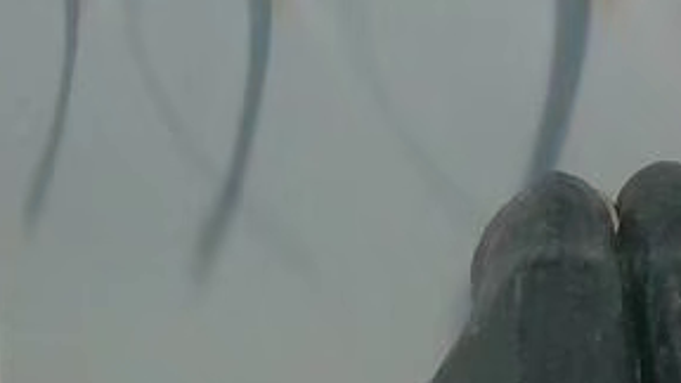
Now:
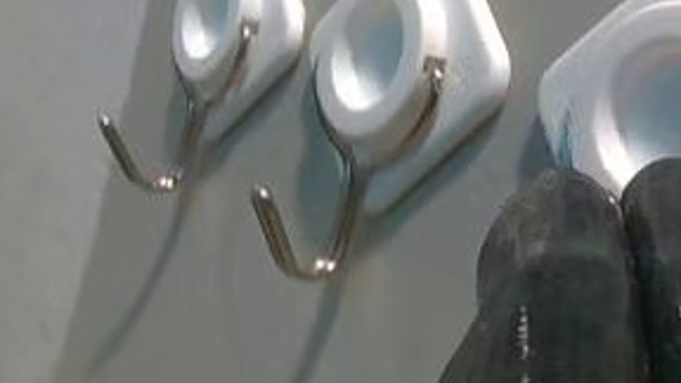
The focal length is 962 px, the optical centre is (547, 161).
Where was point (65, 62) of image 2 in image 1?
out of view
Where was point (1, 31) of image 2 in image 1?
out of view
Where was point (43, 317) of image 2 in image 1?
out of view
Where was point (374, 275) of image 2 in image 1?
out of view
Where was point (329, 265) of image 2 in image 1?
out of view
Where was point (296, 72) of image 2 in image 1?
out of view
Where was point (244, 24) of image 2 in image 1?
out of view
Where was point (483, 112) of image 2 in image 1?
out of view
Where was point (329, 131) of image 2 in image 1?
out of view
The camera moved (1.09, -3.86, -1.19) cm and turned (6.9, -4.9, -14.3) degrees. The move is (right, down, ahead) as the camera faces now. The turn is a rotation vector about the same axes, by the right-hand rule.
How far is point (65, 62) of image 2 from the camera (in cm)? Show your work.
In image 1: out of view, so can't triangulate
Depth by eye ≈ 27.1 cm
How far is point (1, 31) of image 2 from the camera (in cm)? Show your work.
In image 1: out of view, so can't triangulate
Depth by eye ≈ 31.2 cm
